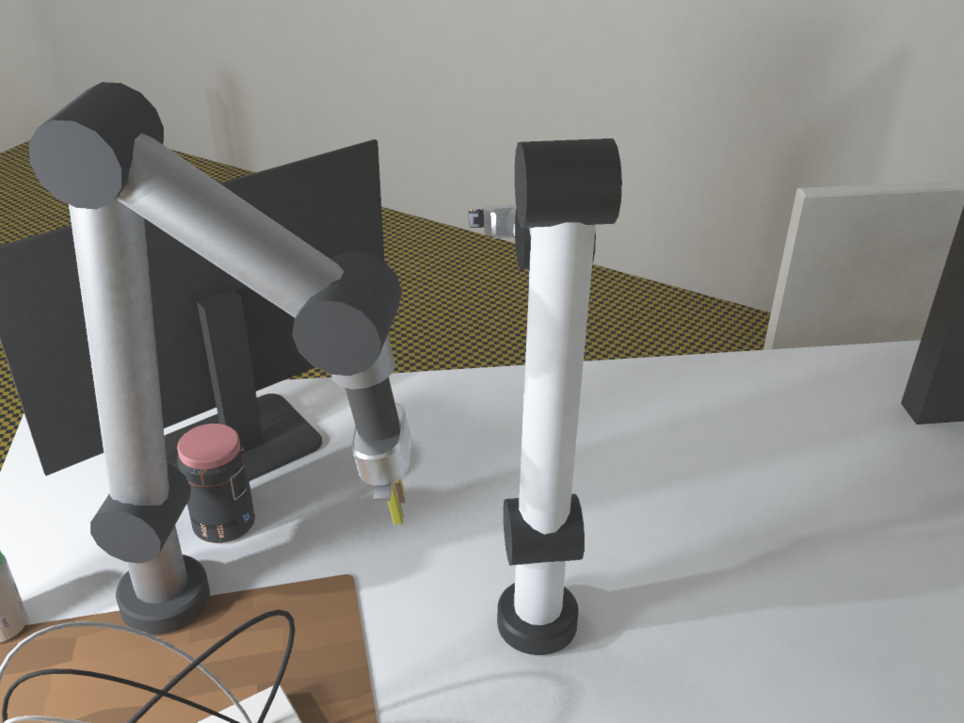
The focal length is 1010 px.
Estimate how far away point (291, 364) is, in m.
1.560
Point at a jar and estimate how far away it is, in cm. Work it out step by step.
Location: (216, 483)
Edge pixels: (205, 424), (225, 541)
Apparent size = √((225 − 205)² + (541 − 424)²) = 119 px
Actual size ≈ 16.7 cm
Depth = focal length × actual size / apparent size = 1010 × 16.7 / 119 = 141.7 cm
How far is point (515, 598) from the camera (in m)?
1.263
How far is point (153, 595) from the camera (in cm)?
126.3
